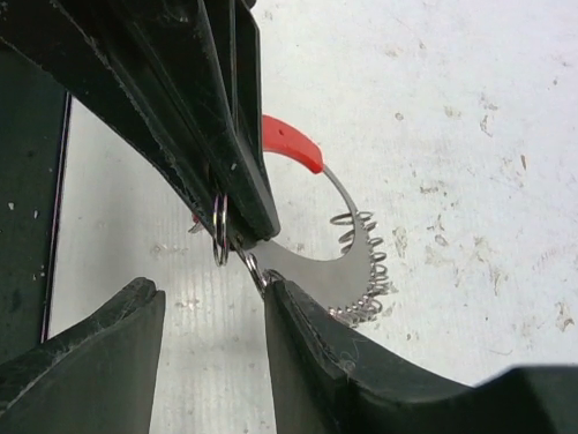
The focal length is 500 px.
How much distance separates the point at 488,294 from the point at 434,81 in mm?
174

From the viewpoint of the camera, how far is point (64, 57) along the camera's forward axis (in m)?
0.12

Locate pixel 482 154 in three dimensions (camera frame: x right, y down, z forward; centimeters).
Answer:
(14.8, -4.9, 41.2)

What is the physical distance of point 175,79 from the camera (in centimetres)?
12.9

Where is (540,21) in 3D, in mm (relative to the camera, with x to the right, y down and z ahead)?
(228, -179, 493)

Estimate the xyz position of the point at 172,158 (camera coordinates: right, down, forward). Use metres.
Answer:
(-0.034, -0.017, 0.143)

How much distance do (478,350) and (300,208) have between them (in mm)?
151

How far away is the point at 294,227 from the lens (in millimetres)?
334

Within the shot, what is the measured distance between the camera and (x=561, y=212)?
41.7cm

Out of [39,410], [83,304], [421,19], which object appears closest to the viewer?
[39,410]

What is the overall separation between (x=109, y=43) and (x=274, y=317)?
0.08 meters

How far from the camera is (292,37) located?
0.39 m

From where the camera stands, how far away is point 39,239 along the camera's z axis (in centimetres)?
27.6

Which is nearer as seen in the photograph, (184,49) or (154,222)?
(184,49)

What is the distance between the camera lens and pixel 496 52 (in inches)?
18.07

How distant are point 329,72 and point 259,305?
19.0 centimetres

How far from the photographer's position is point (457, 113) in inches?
16.46

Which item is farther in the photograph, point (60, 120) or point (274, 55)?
point (274, 55)

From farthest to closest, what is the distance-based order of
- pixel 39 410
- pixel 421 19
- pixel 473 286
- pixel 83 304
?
1. pixel 421 19
2. pixel 473 286
3. pixel 83 304
4. pixel 39 410

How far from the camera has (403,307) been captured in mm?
341

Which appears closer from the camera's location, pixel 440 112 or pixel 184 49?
pixel 184 49

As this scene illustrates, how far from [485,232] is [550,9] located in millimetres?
257

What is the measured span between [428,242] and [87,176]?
23.5cm
